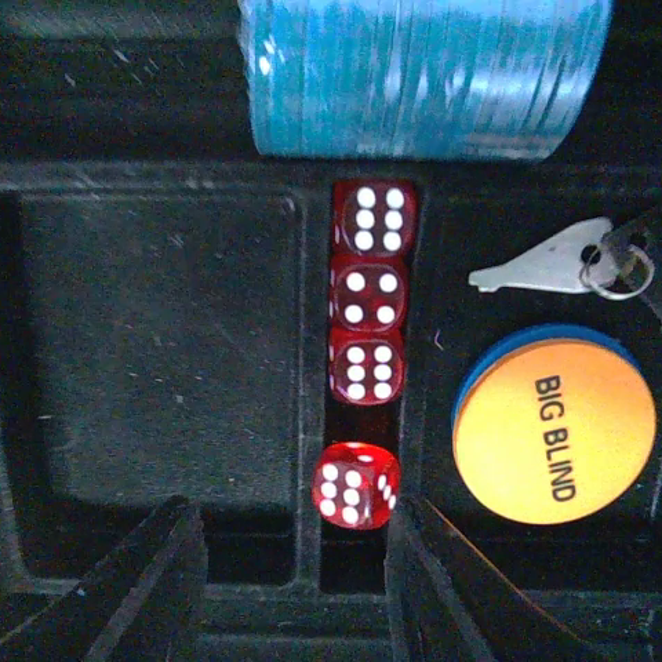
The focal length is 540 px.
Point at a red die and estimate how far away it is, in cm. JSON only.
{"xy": [357, 479], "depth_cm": 12.4}
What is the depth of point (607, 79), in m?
0.12
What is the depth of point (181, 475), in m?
0.15
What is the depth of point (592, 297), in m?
0.13
